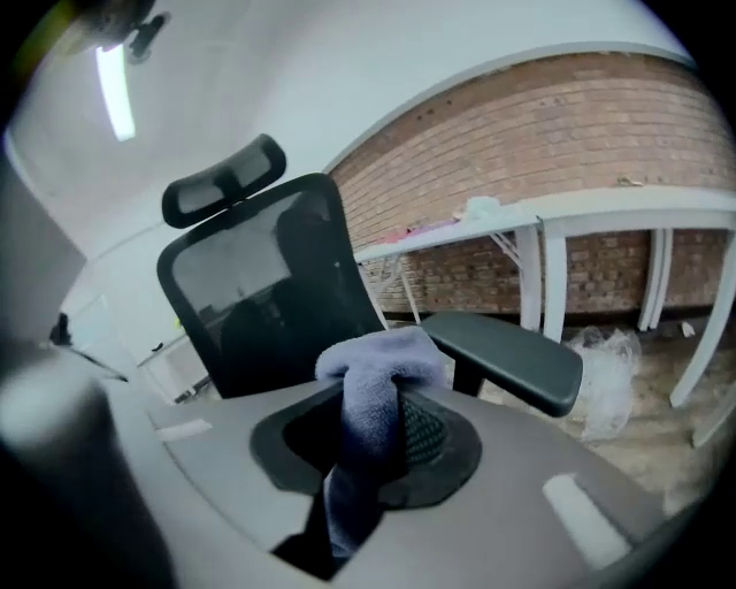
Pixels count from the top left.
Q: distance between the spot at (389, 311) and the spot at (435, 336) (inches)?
55.2
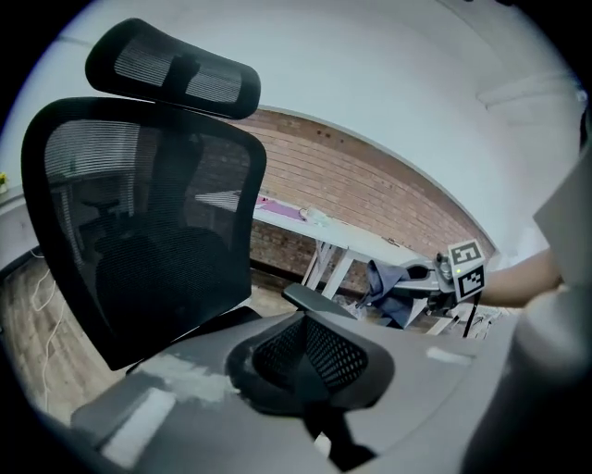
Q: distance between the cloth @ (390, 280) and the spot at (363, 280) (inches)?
51.7
